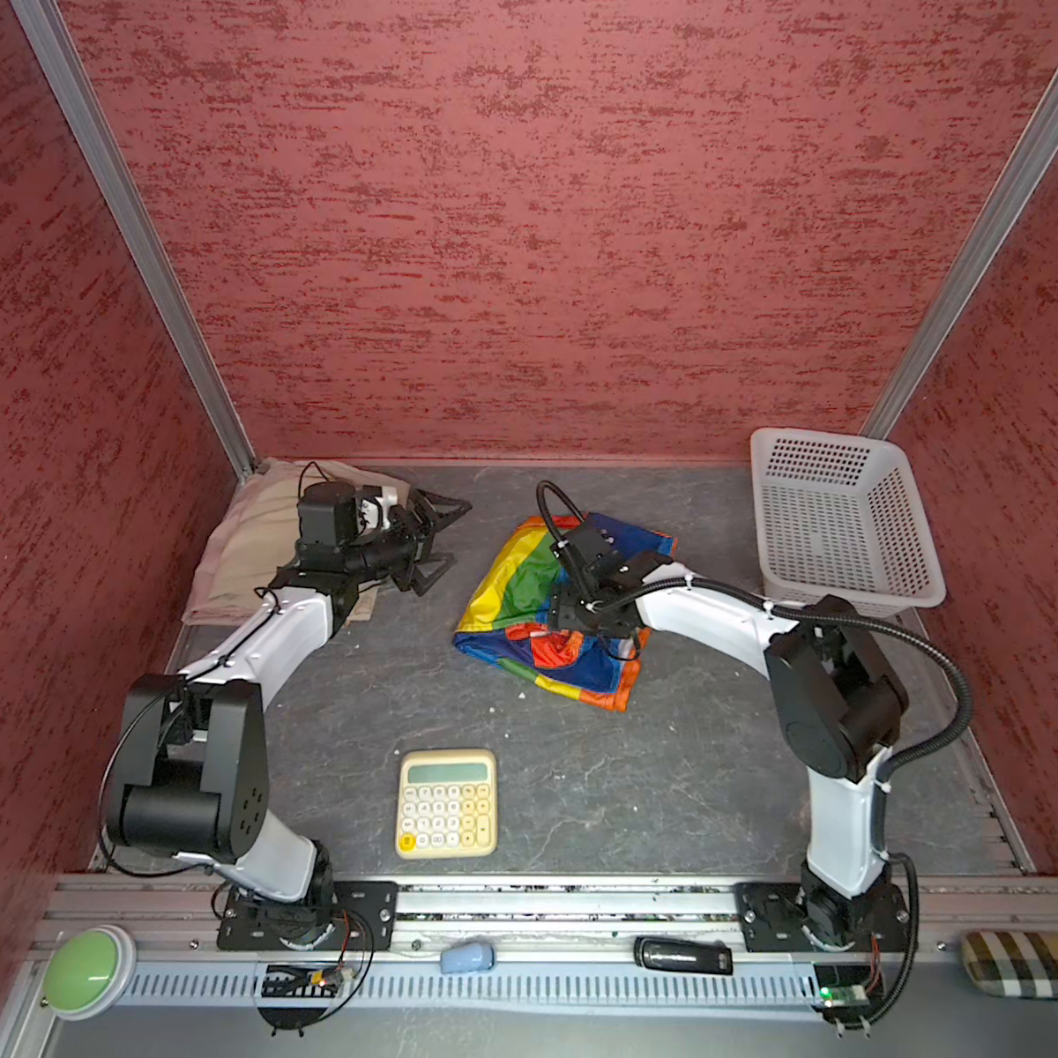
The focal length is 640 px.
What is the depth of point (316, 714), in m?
0.92
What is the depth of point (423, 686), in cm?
95.1
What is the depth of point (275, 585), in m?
0.66
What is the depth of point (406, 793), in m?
0.82
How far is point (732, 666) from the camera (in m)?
0.98
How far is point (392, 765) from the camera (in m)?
0.87
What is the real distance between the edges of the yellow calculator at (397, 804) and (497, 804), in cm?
12.9
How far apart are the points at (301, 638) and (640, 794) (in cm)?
50.9
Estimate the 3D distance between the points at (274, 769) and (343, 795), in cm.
10.6
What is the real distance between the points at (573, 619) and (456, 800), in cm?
27.9
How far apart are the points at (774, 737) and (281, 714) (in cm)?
70.6
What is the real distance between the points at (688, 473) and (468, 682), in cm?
60.1
